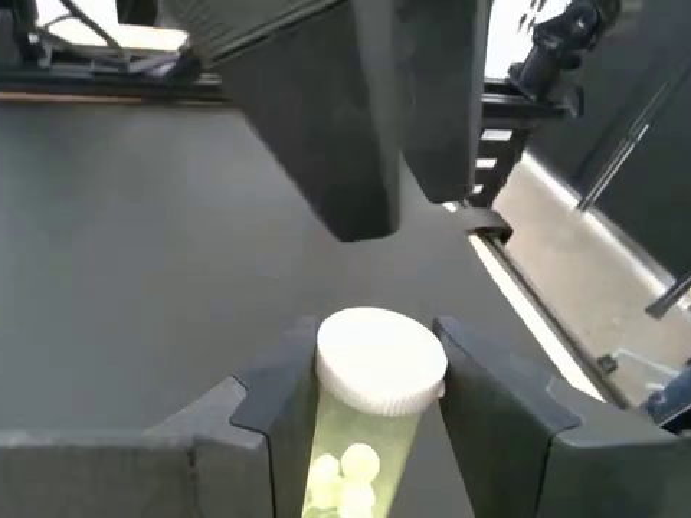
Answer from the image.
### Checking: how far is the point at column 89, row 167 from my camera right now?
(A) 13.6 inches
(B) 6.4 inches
A

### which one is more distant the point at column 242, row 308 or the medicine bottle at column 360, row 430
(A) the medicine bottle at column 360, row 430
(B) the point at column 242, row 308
B

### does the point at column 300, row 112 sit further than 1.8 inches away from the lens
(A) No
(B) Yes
B

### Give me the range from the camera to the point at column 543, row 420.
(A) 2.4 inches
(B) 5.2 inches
A

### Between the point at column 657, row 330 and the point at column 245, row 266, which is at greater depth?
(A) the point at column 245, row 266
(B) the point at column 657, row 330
B

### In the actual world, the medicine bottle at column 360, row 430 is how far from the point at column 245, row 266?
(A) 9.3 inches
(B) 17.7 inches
A

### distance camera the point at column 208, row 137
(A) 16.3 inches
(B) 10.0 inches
A

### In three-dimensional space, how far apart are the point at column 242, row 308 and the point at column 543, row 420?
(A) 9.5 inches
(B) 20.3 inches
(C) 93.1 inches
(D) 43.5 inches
A

